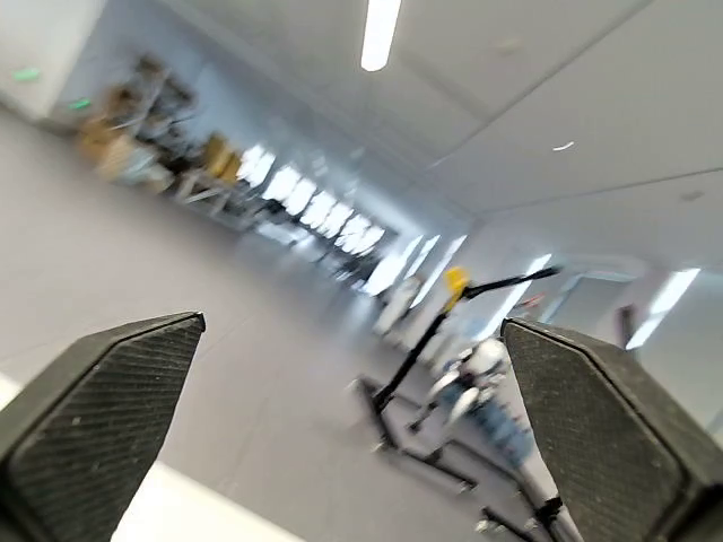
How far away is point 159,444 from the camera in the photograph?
0.082m

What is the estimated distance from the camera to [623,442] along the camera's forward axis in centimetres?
5.7

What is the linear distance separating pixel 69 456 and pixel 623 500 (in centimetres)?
8.9

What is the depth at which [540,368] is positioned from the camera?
0.082m

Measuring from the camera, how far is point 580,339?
72 mm

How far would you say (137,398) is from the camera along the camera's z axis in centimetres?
7.2

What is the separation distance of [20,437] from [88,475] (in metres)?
0.016

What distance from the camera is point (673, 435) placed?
5.1cm

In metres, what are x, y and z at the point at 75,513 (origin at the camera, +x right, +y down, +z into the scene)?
(-0.046, 0.035, 0.054)

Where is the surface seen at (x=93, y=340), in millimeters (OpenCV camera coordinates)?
(-53, 9, 69)

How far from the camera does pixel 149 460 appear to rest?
0.252 feet

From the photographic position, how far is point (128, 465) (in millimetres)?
69

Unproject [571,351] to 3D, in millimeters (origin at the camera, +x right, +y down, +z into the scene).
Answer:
(43, 12, 71)

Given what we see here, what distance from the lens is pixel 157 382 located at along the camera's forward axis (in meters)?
0.079

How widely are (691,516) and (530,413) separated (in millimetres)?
41

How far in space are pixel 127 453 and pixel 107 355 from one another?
21 mm
